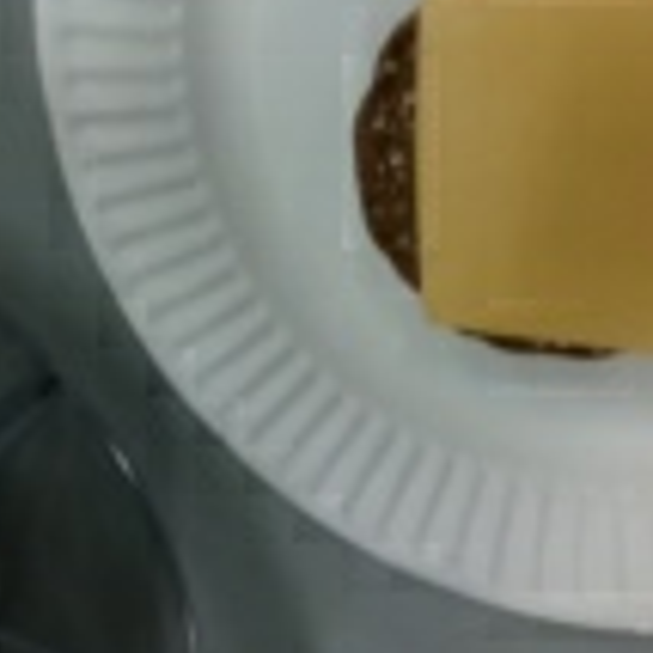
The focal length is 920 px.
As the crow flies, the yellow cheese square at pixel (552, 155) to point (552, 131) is 4 mm.
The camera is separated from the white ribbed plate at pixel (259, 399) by 215 mm.
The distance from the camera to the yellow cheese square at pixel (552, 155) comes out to 158 mm.
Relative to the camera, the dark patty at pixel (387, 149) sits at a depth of 174 mm.
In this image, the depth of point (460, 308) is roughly 173 mm.
